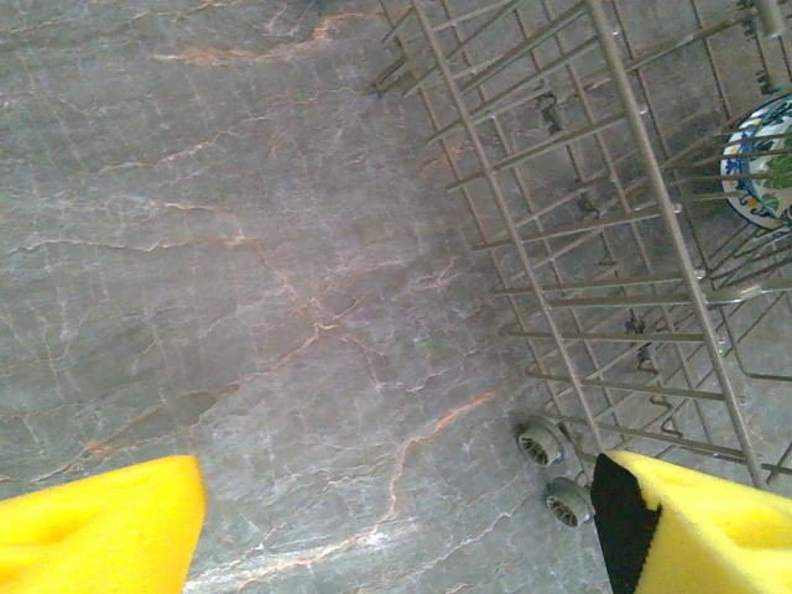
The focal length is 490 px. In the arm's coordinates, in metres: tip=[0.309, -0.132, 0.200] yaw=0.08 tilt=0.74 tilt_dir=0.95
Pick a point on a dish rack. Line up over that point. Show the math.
Dish rack: pixel (551, 93)
Where the gripper would land: (219, 395)
Error right in the picture ≈ 0.230 m
Error up in the picture ≈ 0.211 m
Picture right, in the arm's axes = (cos(yaw), sin(yaw)) = (cos(0.08), sin(0.08)) = (0.997, 0.080)
Picture up, in the arm's axes = (-sin(yaw), cos(yaw)) = (-0.080, 0.997)
Move = error right × picture right + error up × picture up = 0.230 × (0.997, 0.080) + 0.211 × (-0.080, 0.997) = (0.212, 0.229) m
New position = tip + move = (0.309, -0.132) + (0.212, 0.229) = (0.521, 0.097) m
Length of the move = √(0.212² + 0.229²) = 0.312 m
Lined up before the move (within 0.02 m)? 0.312 ≥ 0.02, so no
